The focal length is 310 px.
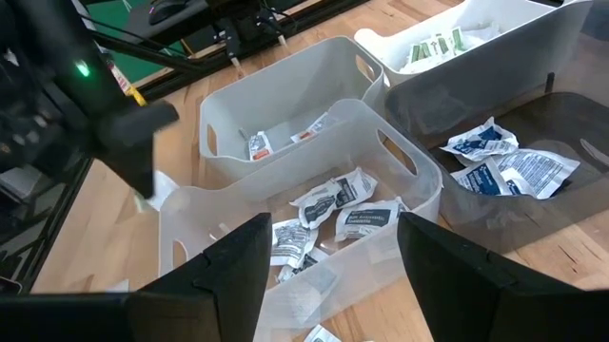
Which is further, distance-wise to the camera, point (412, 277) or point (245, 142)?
point (245, 142)

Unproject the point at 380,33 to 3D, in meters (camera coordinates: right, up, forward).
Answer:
(0.120, 0.238, 0.531)

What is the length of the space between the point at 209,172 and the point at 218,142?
61mm

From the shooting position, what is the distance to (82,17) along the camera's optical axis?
0.854 feet

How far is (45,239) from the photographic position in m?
0.43

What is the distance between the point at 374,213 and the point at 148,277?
0.24m

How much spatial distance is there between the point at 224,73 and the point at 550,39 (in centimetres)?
54.5

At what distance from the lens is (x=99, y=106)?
24.0 cm

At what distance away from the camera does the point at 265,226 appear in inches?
3.68

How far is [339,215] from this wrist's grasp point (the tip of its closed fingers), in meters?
0.17

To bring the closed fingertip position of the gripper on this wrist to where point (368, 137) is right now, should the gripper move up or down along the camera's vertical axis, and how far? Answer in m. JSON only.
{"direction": "up", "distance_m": 0.049}

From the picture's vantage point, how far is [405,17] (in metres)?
0.55

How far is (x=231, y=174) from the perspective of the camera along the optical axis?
0.978 feet

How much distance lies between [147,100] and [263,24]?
0.29 meters

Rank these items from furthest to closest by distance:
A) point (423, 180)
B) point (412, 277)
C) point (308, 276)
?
point (423, 180) → point (308, 276) → point (412, 277)

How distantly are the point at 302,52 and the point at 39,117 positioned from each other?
0.865 ft

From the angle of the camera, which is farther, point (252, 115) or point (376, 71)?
point (252, 115)

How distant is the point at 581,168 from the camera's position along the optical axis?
23.8 cm

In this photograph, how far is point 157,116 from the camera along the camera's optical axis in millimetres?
243

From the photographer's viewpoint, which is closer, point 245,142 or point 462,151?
point 462,151

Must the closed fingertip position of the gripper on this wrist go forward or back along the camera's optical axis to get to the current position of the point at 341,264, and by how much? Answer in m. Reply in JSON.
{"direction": "forward", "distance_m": 0.071}

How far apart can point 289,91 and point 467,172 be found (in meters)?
0.24

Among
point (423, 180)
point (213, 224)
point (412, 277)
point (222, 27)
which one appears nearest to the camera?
point (412, 277)

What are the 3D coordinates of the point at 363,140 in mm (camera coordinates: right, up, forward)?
(48, 29, 287)

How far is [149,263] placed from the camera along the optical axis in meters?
0.33

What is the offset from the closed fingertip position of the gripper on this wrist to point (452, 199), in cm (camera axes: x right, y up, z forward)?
(8.0, 0.1, 8.8)

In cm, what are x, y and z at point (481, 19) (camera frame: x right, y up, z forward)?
(21.3, 19.1, 38.3)
